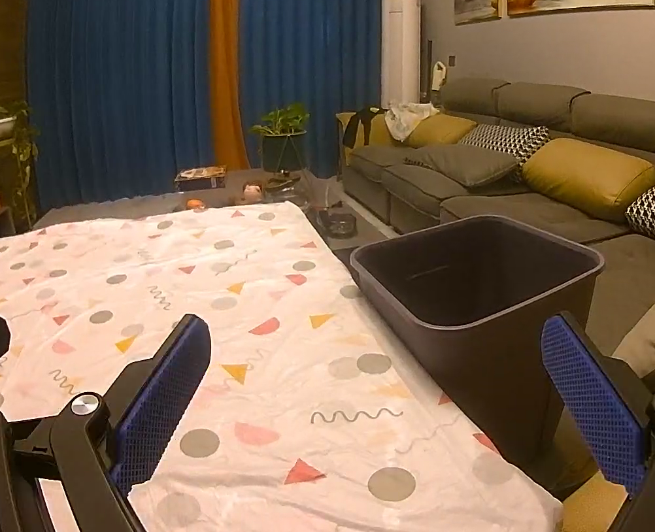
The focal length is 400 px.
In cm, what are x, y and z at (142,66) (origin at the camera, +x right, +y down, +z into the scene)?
(-157.6, -155.1, 277.4)

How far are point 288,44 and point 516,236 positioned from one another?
3.198 m

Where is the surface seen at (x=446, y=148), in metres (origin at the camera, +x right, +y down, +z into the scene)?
(0.662, -0.648, 2.113)

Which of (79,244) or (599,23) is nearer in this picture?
(79,244)

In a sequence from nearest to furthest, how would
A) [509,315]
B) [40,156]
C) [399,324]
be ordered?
[509,315]
[399,324]
[40,156]

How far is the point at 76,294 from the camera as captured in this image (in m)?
0.486

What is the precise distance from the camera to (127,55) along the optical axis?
2697 mm

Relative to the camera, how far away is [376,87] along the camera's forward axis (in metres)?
3.414

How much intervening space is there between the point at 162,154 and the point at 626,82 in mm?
3344

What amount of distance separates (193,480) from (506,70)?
287.8cm

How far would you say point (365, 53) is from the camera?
325.2cm

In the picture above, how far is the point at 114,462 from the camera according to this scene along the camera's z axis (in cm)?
6.7

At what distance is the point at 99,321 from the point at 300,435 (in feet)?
0.955

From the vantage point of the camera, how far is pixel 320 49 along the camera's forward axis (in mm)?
3139

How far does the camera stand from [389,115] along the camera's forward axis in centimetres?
279.5

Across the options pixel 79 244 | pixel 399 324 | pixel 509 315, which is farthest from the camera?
pixel 79 244

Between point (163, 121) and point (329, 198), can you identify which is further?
point (163, 121)

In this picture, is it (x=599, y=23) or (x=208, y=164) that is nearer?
(x=599, y=23)

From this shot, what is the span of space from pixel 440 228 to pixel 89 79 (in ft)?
11.009

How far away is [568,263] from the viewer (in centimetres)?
40.6

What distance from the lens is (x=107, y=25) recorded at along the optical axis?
2.531 m

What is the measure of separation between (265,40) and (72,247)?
2.983m

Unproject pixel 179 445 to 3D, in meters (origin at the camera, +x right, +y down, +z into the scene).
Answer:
(-0.118, 0.143, 0.280)
